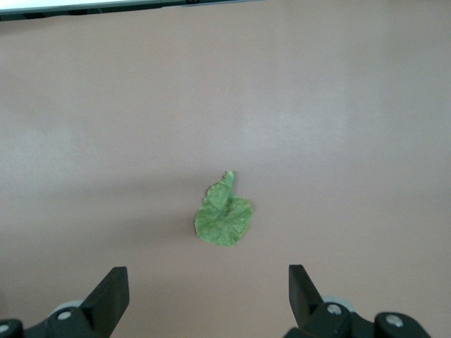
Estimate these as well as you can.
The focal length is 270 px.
Moving forward 600 millimeters along where it's aimed, does the hand stay short of the lettuce?
(1) Yes
(2) No
Answer: 2
Lateral offset direction of the lettuce relative to the TCP: left or right?
(1) right
(2) left
Answer: 1
